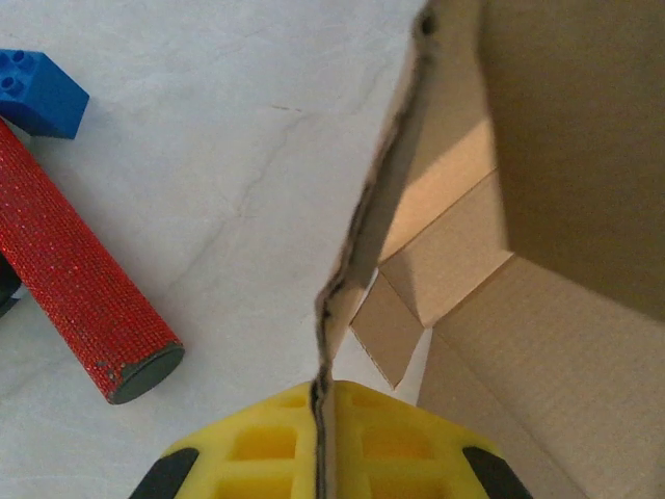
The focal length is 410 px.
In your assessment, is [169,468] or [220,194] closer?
[169,468]

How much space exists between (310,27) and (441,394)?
22.2 centimetres

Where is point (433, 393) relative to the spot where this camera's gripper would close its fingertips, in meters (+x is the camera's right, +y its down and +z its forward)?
(0.048, 0.030, 0.093)

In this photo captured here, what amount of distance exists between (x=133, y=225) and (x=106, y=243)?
0.060 feet

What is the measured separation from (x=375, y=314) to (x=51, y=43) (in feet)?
0.93

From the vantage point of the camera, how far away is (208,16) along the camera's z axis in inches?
10.29

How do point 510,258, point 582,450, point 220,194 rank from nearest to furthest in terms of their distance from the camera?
point 582,450 → point 510,258 → point 220,194

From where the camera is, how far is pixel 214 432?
0.222 ft

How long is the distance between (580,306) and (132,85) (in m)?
0.28

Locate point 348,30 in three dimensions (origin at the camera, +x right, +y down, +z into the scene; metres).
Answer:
(0.013, -0.133, 0.246)

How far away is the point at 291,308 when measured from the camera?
206mm

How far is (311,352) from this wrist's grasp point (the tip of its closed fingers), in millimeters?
108

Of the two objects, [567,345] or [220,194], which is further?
[220,194]

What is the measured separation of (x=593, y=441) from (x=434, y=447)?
0.15 meters

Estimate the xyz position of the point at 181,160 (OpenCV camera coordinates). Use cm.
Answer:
(-8.4, -5.2, 23.6)

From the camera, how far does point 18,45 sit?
0.898ft

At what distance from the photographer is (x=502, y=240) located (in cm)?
19.5

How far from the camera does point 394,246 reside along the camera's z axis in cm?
17.9

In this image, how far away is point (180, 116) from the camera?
0.24 m

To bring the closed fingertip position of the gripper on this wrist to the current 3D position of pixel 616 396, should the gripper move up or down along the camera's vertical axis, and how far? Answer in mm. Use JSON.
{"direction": "down", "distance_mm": 27}

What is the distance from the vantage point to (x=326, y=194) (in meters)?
0.22

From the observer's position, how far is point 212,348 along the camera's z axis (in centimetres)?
20.6

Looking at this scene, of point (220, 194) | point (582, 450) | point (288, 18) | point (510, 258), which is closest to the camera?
point (582, 450)

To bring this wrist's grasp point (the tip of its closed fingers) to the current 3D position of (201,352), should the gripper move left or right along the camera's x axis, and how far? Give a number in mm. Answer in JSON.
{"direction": "left", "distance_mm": 64}

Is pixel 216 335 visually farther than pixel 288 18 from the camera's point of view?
No

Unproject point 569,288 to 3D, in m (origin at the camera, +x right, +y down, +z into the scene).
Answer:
(0.113, 0.017, 0.187)

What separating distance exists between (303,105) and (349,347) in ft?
0.46
